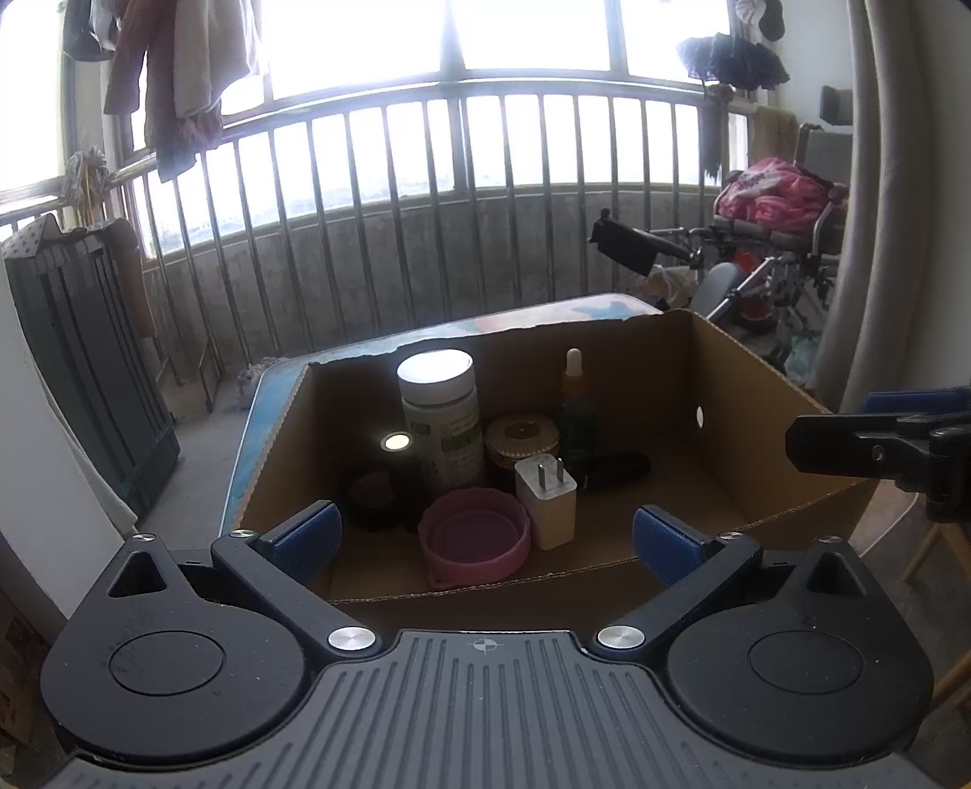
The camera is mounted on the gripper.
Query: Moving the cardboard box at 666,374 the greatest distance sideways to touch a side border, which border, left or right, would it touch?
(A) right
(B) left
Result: (B)
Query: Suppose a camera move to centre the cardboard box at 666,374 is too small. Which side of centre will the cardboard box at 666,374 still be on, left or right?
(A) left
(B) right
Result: (B)
